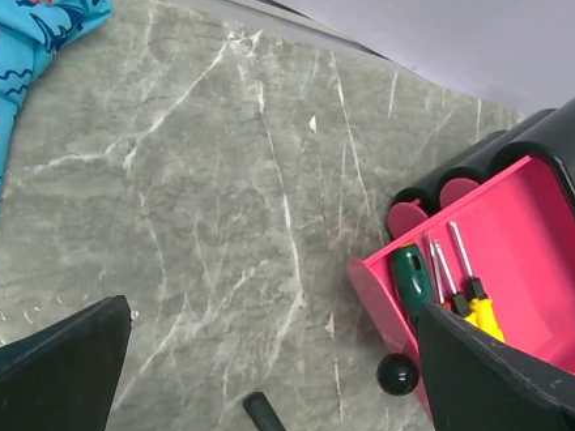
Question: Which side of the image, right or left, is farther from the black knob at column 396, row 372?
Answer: left

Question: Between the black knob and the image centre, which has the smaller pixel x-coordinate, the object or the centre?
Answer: the centre

